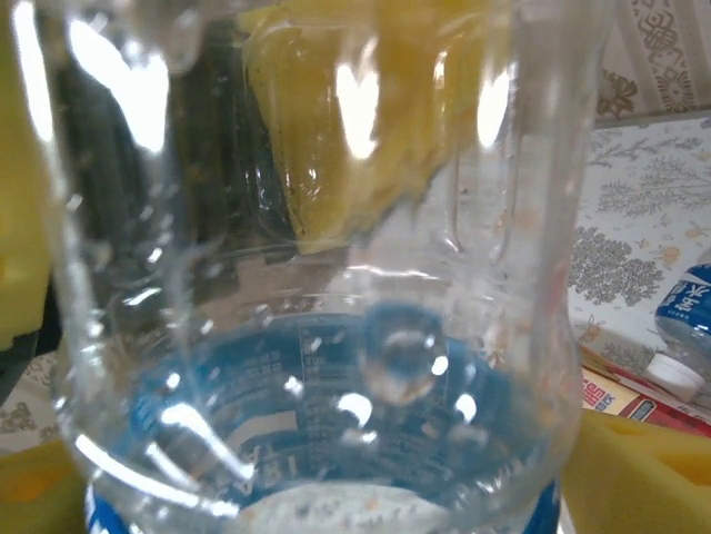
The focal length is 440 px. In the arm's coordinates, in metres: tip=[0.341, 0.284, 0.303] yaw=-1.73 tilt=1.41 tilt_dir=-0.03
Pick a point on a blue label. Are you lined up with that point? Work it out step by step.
Blue label: pixel (687, 303)
Going straight down, the gripper lands: below the image
Gap right in the image ≈ 0.105 m
Gap up in the image ≈ 0.159 m
Image right, in the arm's axes = (cos(yaw), sin(yaw)) = (cos(-1.73), sin(-1.73)) = (-0.159, -0.987)
Image up, in the arm's axes = (-sin(yaw), cos(yaw)) = (0.987, -0.159)
Move = gap right * image right + gap up * image up = 0.105 * (-0.159, -0.987) + 0.159 * (0.987, -0.159) = (0.140, -0.129) m
Goal = tip + move = (0.341, 0.284) + (0.140, -0.129) = (0.481, 0.155) m
Distance to move = sqrt(0.140^2 + (-0.129)^2) = 0.190 m
Lined up (within 0.02 m)? 0.190 >= 0.02, so no
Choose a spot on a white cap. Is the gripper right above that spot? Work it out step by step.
White cap: pixel (664, 372)
Going straight down, the gripper lands: below the image
Gap right in the image ≈ 0.071 m
Gap up in the image ≈ 0.133 m
Image right, in the arm's axes = (cos(yaw), sin(yaw)) = (cos(-1.73), sin(-1.73)) = (-0.159, -0.987)
Image up, in the arm's axes = (-sin(yaw), cos(yaw)) = (0.987, -0.159)
Move = gap right * image right + gap up * image up = 0.071 * (-0.159, -0.987) + 0.133 * (0.987, -0.159) = (0.120, -0.091) m
Goal = tip + move = (0.341, 0.284) + (0.120, -0.091) = (0.461, 0.193) m
Distance to move = sqrt(0.120^2 + (-0.091)^2) = 0.151 m
Lined up (within 0.02 m)? 0.151 >= 0.02, so no
